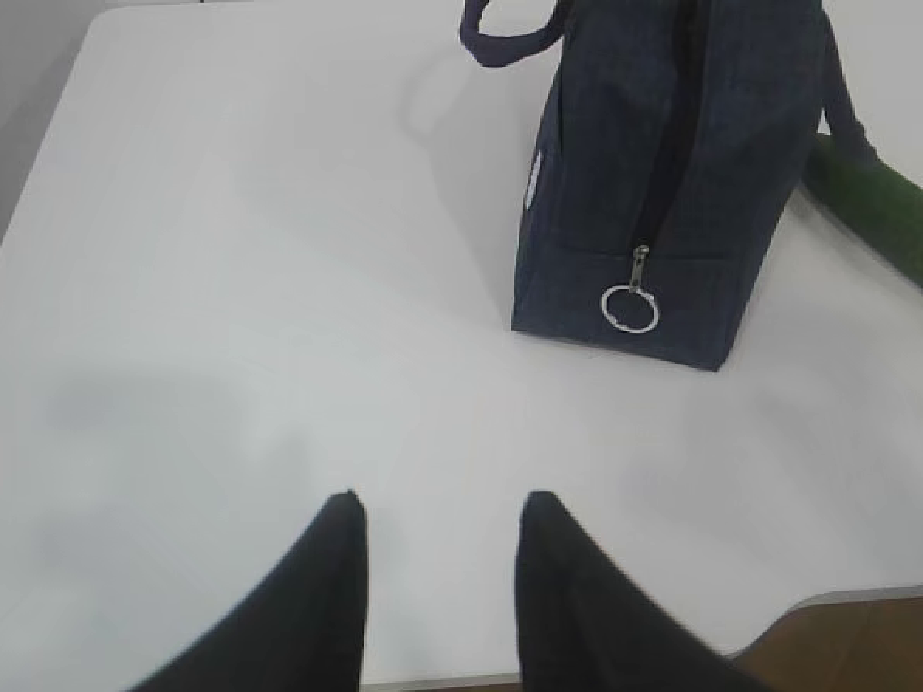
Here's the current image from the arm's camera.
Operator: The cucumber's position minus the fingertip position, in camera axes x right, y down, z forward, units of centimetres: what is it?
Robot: (19.3, -10.2, 22.1)
